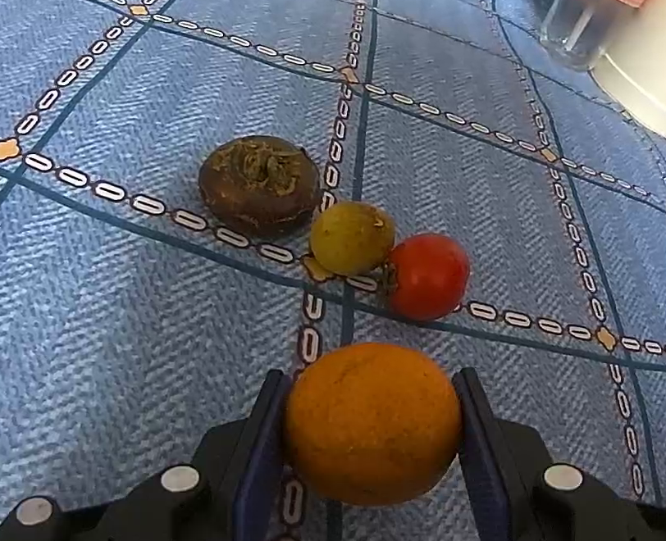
Query: I need to know which is nearer the camera, pixel (x=248, y=471) or pixel (x=661, y=463).
Result: The nearer one is pixel (x=248, y=471).
Query: Does pixel (x=508, y=535) fall at a range of less than 110 millimeters from the camera? (yes/no)
Result: Yes.
Query: Find the distance between pixel (x=580, y=333) and the camera. No need to be exact.
Result: 189 millimeters, roughly.
